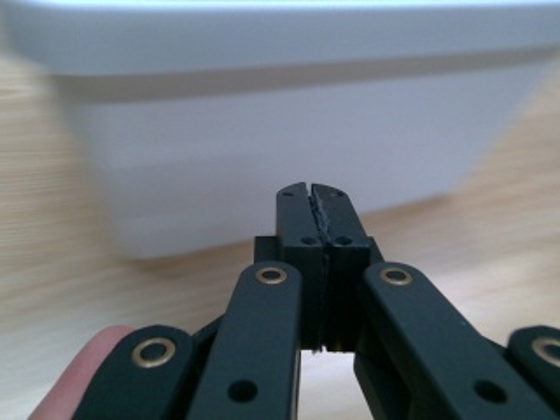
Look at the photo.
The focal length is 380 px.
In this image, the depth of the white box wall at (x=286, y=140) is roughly 15.4 centimeters.
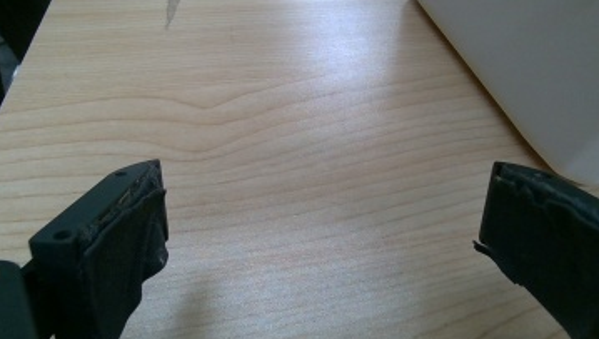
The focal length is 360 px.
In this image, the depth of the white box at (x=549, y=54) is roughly 12.9 centimeters.
